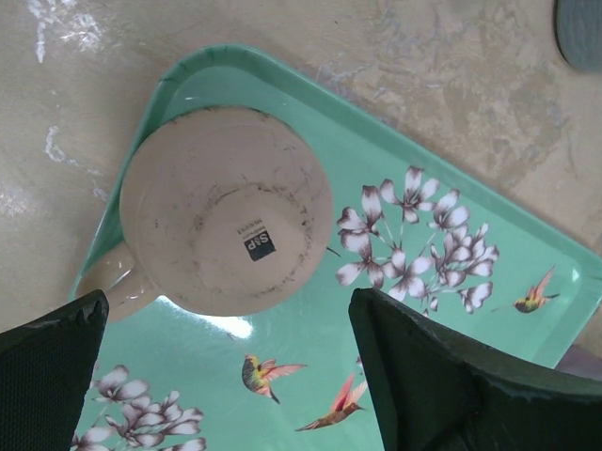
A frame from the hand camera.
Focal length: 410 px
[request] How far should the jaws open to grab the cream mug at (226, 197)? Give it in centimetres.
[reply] 8.8 cm
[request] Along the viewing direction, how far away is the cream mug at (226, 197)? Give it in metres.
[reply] 0.153 m
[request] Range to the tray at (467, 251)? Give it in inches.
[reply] 12.8 in
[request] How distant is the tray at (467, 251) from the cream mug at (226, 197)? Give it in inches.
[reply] 10.0 in
